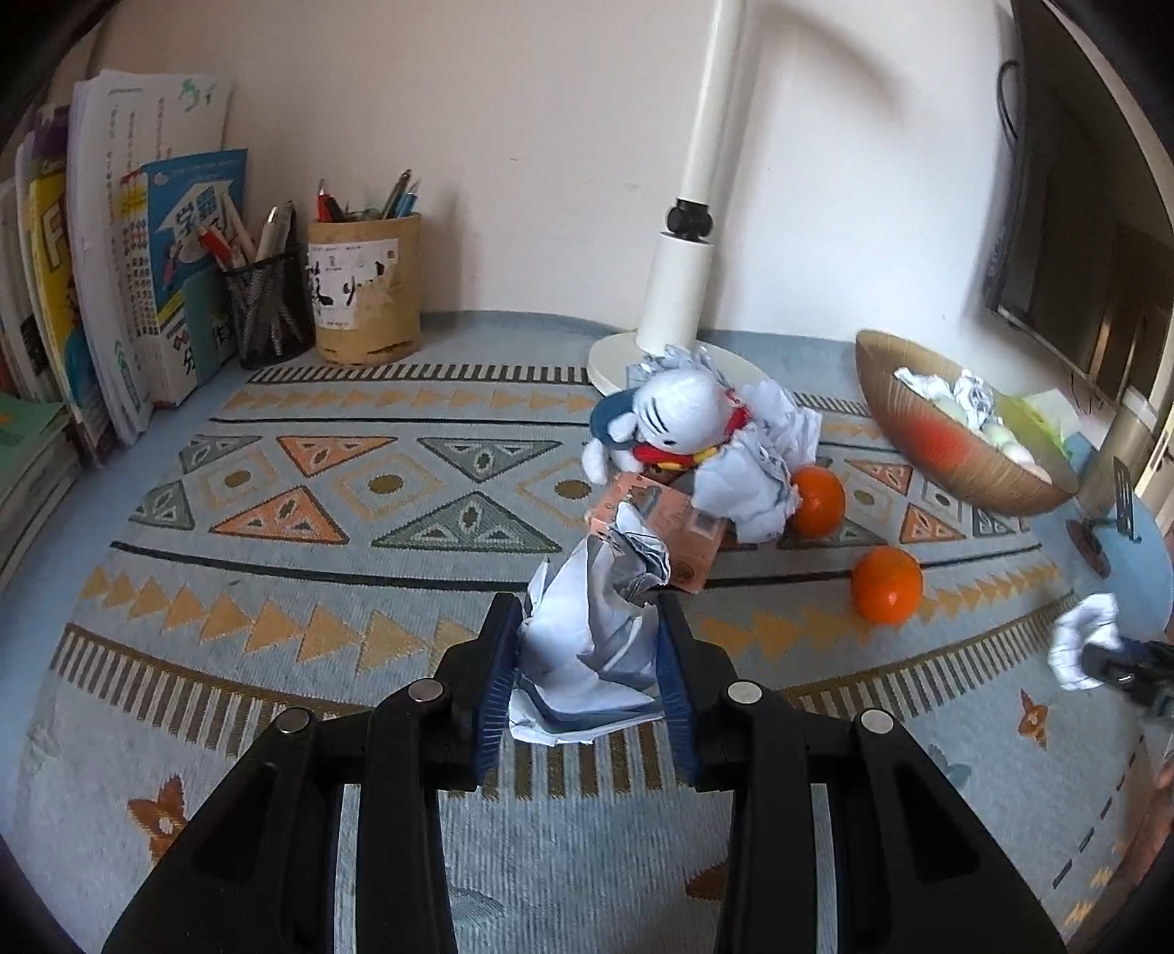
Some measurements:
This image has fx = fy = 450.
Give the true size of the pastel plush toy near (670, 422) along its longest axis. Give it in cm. Around 8.3 cm long.
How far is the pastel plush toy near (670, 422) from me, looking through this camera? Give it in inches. Looks like 7.8 in.
